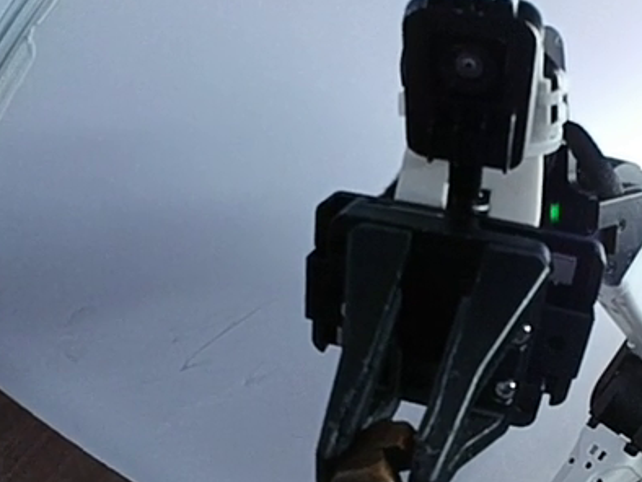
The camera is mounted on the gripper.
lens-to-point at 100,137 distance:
60.8 centimetres
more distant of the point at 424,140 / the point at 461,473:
The point at 461,473
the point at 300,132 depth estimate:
61.3 centimetres
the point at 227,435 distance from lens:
62.3 centimetres
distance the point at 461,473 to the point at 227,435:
29.3 centimetres
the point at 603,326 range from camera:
61.9 centimetres
